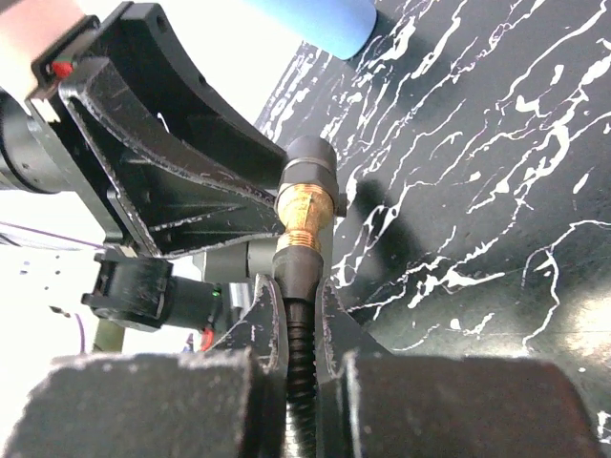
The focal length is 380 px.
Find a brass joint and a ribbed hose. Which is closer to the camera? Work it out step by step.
Brass joint: at (304, 207), depth ≈ 15.6 cm
Ribbed hose: at (300, 443), depth ≈ 11.7 cm
Depths: 11.7 < 15.6
Closer to the camera: ribbed hose
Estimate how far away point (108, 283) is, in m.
0.398
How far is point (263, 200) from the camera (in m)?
0.185
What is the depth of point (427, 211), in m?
0.252
